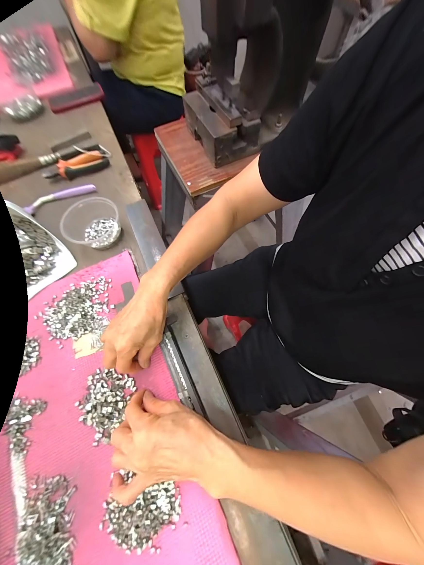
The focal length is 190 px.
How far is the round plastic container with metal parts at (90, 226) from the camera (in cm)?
38.7
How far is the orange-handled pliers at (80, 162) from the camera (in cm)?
47.7
